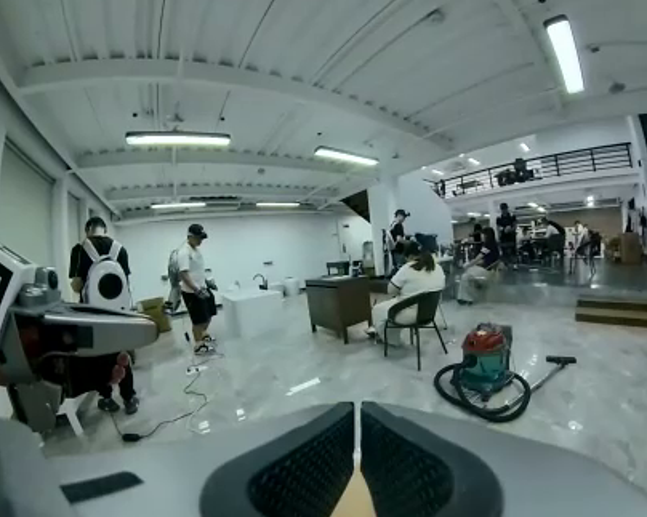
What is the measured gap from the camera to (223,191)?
513.7 cm

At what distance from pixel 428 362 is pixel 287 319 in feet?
9.013

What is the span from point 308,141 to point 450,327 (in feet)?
11.273

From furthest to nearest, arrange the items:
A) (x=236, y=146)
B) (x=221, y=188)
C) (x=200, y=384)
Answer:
(x=221, y=188) > (x=236, y=146) > (x=200, y=384)

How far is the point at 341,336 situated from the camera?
2.915 m

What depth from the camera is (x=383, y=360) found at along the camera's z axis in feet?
6.915

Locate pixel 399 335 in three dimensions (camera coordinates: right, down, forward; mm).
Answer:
(786, 800, 2354)

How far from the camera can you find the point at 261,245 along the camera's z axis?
220.57 inches

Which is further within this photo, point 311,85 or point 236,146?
point 236,146

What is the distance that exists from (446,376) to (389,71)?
9.685ft

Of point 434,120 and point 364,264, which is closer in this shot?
point 434,120

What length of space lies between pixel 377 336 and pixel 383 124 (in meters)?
2.652

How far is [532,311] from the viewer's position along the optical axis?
259.5 cm

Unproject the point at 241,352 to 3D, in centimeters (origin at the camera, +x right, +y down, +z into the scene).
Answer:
(-103.0, 113.3, 279.3)

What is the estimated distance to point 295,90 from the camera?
224.4 centimetres

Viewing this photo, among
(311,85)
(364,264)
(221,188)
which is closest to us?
(311,85)

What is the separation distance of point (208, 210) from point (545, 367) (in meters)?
6.275

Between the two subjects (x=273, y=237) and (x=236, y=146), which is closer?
(x=236, y=146)

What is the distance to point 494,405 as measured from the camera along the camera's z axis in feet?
3.712

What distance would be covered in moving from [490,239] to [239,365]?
3746mm

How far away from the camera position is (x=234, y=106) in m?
2.577

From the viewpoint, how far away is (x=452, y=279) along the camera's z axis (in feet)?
13.369

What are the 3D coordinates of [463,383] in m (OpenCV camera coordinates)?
(0.982, 0.882, 1.403)
